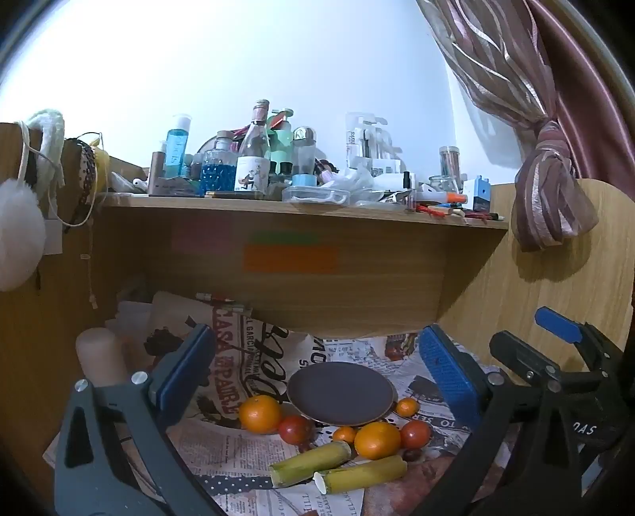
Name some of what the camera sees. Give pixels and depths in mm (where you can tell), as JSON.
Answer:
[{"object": "dark brown plate", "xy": [340, 391], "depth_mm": 411}, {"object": "tied curtain", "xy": [552, 187]}, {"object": "wooden shelf", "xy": [302, 206], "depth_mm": 316}, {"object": "cream cylinder", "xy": [101, 357]}]

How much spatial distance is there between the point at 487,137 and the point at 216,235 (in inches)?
28.10

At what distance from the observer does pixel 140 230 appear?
1.519ft

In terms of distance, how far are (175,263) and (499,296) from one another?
2.368 feet

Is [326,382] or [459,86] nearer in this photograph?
[326,382]

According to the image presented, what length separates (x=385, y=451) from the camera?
0.23m

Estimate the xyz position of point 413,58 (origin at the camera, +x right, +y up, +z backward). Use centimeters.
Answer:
(30.0, 61.7, -52.9)

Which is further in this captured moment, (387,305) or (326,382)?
(387,305)

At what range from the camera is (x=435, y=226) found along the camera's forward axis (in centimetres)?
59.1

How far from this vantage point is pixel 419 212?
36.1cm

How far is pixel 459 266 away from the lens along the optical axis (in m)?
0.55

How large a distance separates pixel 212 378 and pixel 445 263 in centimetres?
63.0

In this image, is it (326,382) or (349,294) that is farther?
(349,294)

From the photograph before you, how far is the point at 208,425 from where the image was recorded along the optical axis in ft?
0.90

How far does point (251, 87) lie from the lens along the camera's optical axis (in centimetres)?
47.9

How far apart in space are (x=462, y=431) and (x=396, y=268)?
16.28 inches

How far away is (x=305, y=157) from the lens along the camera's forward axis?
0.41m

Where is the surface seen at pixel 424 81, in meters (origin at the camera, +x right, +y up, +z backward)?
(0.324, 0.528, -0.546)
